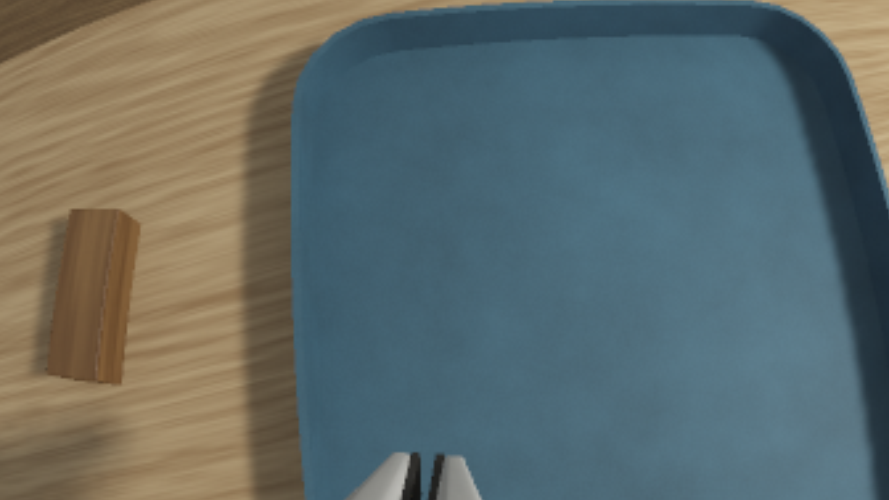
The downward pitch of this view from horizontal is 73 deg.
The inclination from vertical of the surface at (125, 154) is 90 deg.
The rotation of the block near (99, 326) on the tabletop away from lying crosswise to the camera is 88 deg.
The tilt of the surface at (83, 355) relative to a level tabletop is 2 deg.
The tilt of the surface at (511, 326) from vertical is 90 deg.
